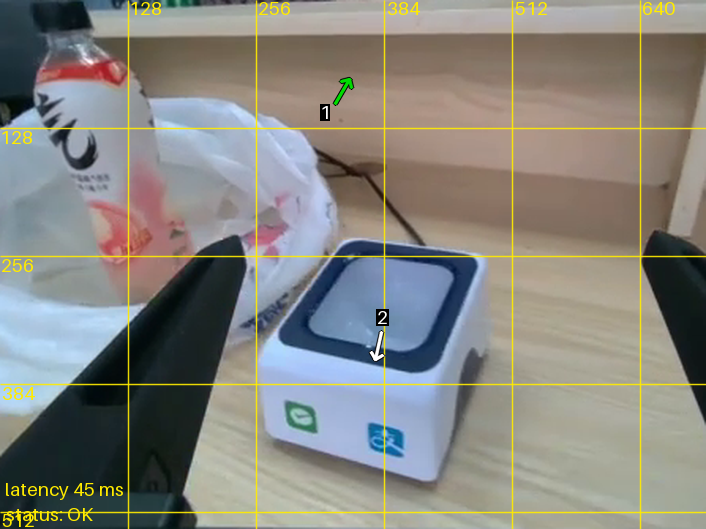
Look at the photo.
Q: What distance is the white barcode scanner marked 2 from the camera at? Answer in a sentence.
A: From the lens, the white barcode scanner marked 2 is about 9.5 inches away.
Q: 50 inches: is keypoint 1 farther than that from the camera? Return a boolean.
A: false
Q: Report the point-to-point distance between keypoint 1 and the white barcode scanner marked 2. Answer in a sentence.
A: The segment joining keypoint 1 and the white barcode scanner marked 2 has a length of 17.6 inches.
